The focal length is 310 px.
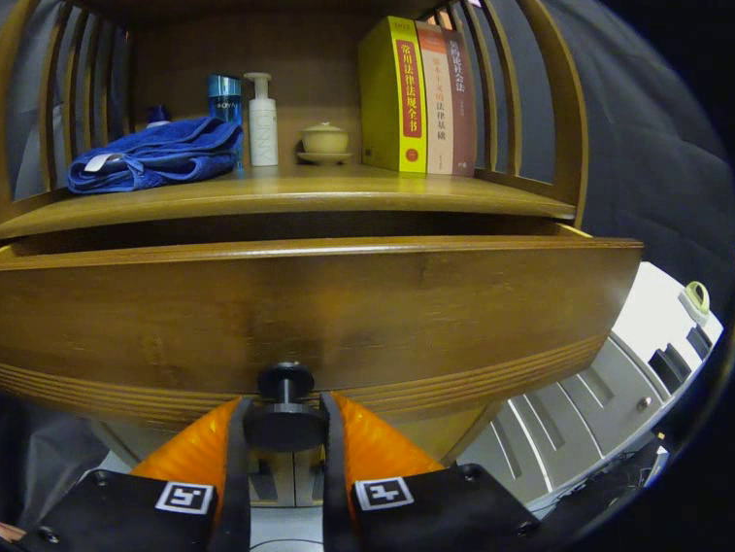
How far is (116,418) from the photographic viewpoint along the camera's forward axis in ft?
0.449

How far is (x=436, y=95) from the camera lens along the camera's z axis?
0.339m

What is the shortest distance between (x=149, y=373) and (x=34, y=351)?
0.102 metres

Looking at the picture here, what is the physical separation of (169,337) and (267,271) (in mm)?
67

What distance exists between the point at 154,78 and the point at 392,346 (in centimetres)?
60.9

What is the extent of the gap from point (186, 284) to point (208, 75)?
0.513 m

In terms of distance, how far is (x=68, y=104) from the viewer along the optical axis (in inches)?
7.43

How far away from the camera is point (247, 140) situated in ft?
1.503

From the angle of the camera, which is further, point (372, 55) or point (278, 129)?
point (278, 129)

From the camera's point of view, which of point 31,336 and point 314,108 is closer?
point 31,336

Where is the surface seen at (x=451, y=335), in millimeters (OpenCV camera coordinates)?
(53, 40, 181)

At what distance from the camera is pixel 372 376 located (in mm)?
179

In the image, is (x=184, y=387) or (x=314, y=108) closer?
(x=184, y=387)

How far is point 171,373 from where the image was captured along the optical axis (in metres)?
0.142

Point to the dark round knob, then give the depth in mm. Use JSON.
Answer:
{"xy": [284, 422], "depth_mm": 116}

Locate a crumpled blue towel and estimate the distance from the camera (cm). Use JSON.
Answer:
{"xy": [156, 162], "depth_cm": 22.6}

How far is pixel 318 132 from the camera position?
1.413 ft

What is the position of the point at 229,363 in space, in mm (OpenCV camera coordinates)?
(-71, 55, 149)

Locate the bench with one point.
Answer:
[278,196]

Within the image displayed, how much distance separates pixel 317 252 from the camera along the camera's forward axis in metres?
0.137

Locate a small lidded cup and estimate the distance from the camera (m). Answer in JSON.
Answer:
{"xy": [324, 141], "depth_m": 0.438}

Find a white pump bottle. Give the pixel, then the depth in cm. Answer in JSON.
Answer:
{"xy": [262, 120], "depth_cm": 43.0}

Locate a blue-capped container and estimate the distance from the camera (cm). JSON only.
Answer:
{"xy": [225, 97], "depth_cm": 37.8}
